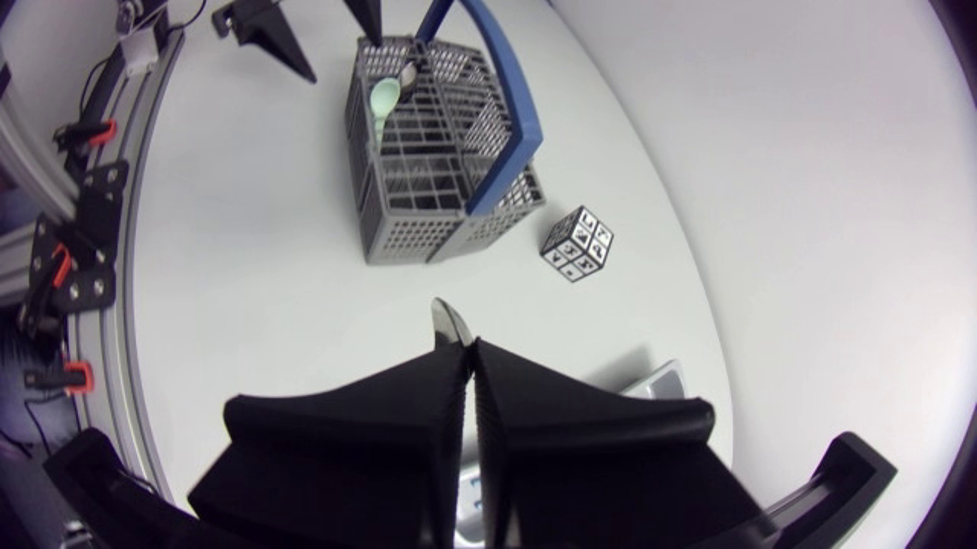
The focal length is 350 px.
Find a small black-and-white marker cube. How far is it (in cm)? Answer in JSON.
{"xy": [579, 244], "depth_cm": 39.1}
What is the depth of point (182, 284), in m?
0.251
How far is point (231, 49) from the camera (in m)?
0.351
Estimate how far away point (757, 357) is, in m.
0.496
